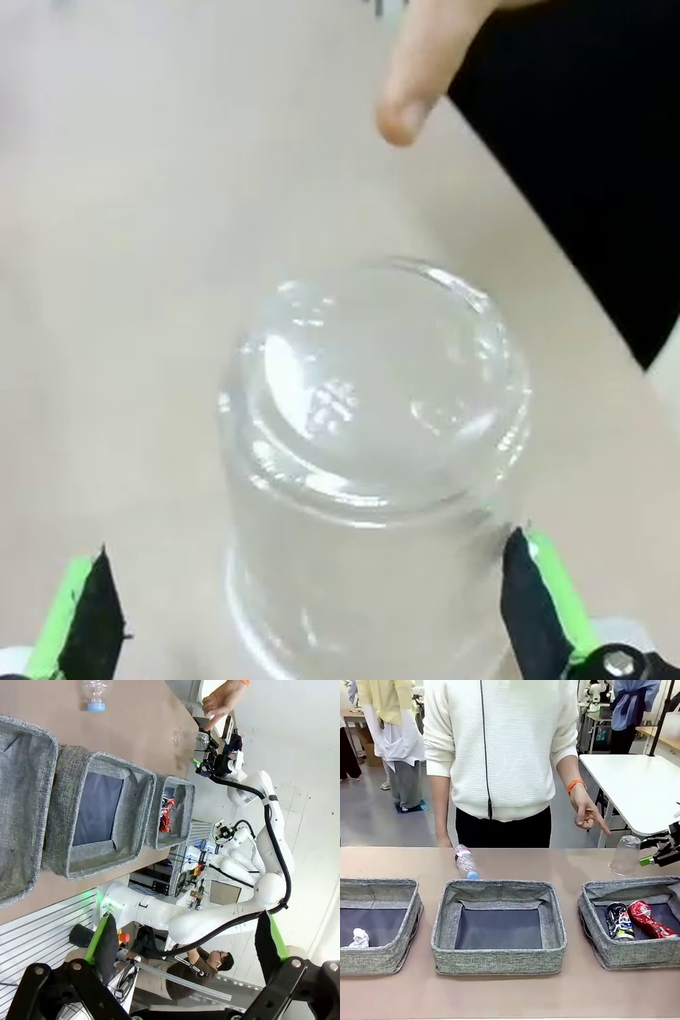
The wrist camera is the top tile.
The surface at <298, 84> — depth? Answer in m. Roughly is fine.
Maybe 0.38 m.
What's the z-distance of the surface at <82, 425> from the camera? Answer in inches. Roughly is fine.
I'd estimate 10 in.
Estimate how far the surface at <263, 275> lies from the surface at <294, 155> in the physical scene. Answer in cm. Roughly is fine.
Approximately 8 cm.
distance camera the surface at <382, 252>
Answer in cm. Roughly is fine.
I'd say 29 cm.
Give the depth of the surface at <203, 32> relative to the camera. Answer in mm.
Looks like 423 mm.
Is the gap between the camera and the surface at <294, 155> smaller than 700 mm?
yes
